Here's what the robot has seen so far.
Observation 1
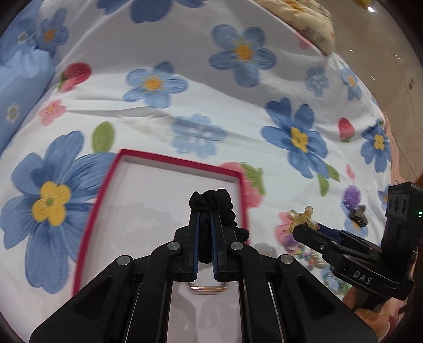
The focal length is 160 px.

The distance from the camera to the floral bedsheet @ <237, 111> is 15 inches.
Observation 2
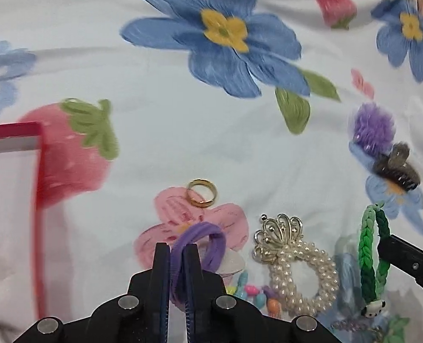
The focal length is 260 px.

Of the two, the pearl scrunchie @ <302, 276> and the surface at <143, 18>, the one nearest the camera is the pearl scrunchie @ <302, 276>.
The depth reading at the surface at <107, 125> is 8 inches.
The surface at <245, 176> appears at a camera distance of 9 inches.
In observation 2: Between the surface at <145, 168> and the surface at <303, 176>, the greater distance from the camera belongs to the surface at <303, 176>.
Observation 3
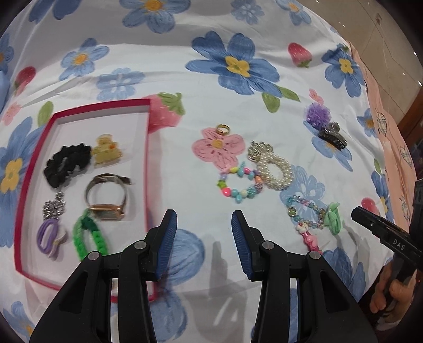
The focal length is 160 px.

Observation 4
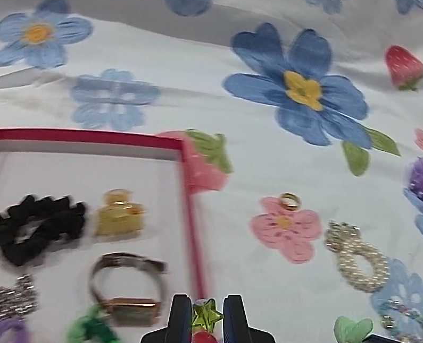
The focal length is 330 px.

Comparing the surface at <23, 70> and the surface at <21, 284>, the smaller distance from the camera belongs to the surface at <21, 284>.
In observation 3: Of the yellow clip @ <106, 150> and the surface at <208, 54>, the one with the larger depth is the surface at <208, 54>.
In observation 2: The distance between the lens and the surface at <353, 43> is 18 inches.
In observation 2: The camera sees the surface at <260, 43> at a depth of 14 inches.
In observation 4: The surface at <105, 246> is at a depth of 10 inches.
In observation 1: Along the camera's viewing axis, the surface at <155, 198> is 9 inches out.
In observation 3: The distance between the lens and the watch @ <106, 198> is 7 inches.
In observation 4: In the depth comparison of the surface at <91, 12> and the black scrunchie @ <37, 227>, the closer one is the black scrunchie @ <37, 227>.
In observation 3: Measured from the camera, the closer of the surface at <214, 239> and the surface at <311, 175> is the surface at <214, 239>.
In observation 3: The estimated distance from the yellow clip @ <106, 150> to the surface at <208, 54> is 14 inches.
